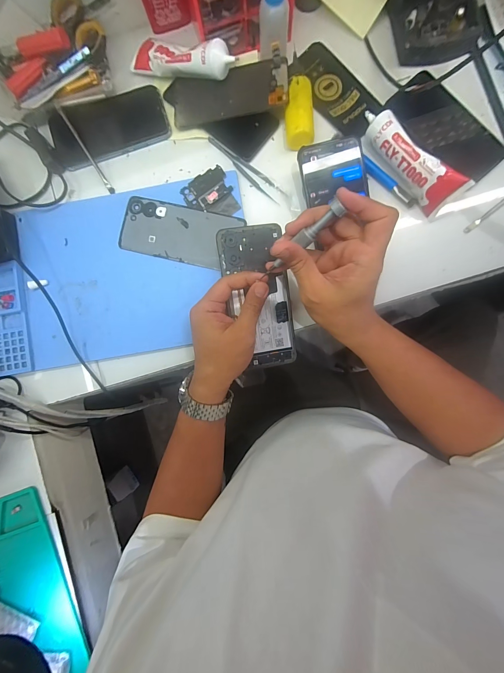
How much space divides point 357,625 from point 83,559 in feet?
1.31

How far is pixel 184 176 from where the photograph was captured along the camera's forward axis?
395mm

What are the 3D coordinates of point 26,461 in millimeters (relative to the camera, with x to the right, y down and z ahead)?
(-300, 166, 377)

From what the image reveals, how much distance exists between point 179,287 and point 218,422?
0.18 meters

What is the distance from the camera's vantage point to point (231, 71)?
371 mm

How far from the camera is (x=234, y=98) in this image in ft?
1.24

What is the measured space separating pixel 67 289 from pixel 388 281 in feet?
1.45

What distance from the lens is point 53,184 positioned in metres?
0.40

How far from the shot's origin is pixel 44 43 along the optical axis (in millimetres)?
360

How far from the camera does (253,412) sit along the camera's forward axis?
51.9 centimetres

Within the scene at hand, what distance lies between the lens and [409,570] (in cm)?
19.2

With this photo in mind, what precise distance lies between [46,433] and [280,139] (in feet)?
1.70

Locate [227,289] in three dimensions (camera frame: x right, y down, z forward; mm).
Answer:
(-27, -51, 308)

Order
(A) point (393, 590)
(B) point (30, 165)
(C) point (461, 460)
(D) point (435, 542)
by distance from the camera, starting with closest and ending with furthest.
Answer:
1. (A) point (393, 590)
2. (D) point (435, 542)
3. (C) point (461, 460)
4. (B) point (30, 165)

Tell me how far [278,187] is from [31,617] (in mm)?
639

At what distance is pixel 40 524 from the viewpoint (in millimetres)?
369

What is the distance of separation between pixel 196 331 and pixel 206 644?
9.40 inches

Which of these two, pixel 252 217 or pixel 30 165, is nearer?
pixel 252 217

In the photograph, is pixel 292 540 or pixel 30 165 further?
pixel 30 165

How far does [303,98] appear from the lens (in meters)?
0.36

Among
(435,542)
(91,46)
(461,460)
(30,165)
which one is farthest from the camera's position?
(30,165)

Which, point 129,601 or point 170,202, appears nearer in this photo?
point 129,601

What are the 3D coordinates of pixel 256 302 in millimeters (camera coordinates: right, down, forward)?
(5, -37, 317)
